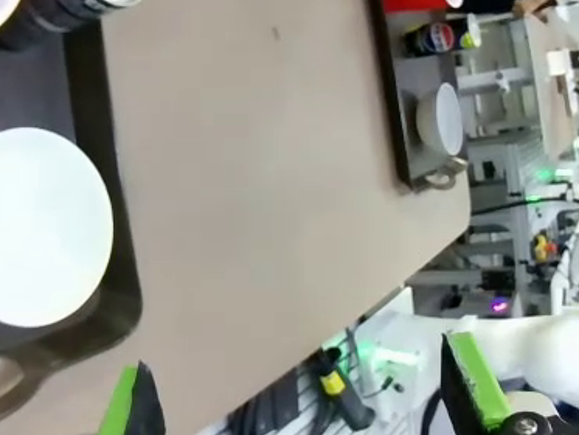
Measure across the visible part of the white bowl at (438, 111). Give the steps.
Real span ≈ 9.6 cm
Edges: (434, 93), (444, 155)
Span in the image = √((444 − 434)² + (155 − 93)²) = 63 px
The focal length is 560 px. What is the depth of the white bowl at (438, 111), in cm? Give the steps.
Distance = focal length × real span / span in the image = 560 × 9.6 / 63 = 85.3 cm
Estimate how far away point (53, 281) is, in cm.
30.7
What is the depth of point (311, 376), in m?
0.84
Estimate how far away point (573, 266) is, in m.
2.29
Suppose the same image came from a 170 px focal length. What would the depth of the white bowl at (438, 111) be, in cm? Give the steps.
Distance = focal length × real span / span in the image = 170 × 9.6 / 63 = 25.9 cm
